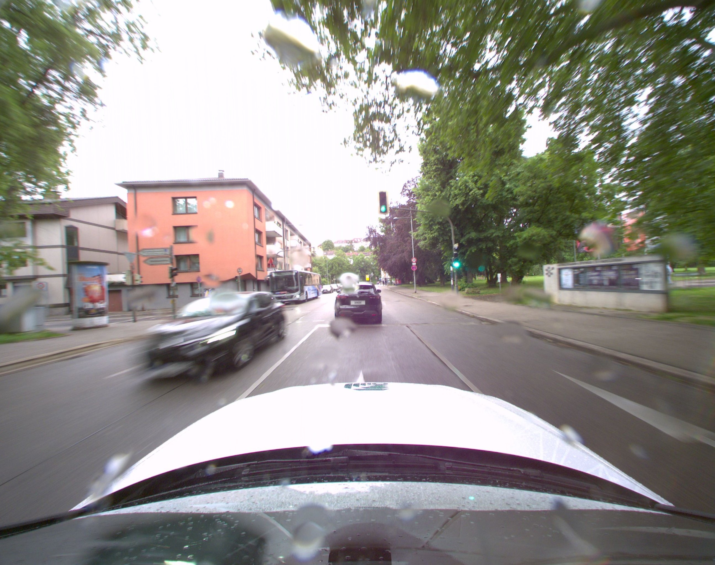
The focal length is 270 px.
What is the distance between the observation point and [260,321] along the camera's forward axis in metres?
6.01

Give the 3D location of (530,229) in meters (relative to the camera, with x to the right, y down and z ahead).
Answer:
(13.08, -3.99, 20.87)

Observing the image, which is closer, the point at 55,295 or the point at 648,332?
the point at 648,332

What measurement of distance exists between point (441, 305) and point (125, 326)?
16924 mm

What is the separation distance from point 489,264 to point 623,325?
19.4m

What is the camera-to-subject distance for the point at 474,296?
67.8 ft

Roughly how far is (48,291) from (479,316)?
37698 millimetres

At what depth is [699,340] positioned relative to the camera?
5.28m

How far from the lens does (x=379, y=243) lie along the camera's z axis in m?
55.7

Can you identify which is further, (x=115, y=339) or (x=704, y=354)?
(x=115, y=339)

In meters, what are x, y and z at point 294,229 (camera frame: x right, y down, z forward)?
(-12.47, -9.26, 49.09)

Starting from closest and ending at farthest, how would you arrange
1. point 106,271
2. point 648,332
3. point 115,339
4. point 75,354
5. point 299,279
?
1. point 648,332
2. point 75,354
3. point 115,339
4. point 106,271
5. point 299,279

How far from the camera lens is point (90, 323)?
12819 mm

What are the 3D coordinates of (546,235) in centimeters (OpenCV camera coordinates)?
(1280, -314, 1865)

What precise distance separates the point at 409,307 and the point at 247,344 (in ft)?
38.2

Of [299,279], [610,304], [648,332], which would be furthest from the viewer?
[299,279]

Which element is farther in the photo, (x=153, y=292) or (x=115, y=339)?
(x=153, y=292)

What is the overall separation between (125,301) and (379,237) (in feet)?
134

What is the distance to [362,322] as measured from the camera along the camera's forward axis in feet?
32.4

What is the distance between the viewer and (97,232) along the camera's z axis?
29.2 m

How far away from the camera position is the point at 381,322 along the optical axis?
10199mm

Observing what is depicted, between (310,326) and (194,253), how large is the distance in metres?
21.9

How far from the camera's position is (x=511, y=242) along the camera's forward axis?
23043 millimetres
